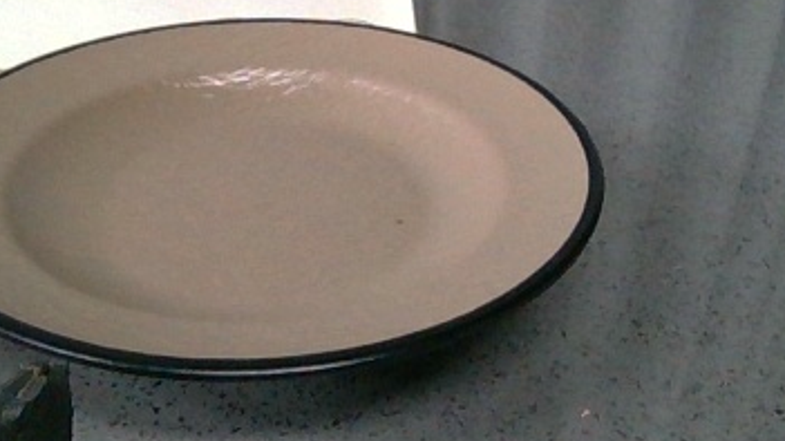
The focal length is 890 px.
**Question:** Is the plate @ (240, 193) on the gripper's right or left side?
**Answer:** Left

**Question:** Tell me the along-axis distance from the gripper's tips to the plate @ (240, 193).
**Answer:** 8.1in

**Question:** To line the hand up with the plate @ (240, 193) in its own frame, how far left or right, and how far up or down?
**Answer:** Left 1.8in, down 3.7in

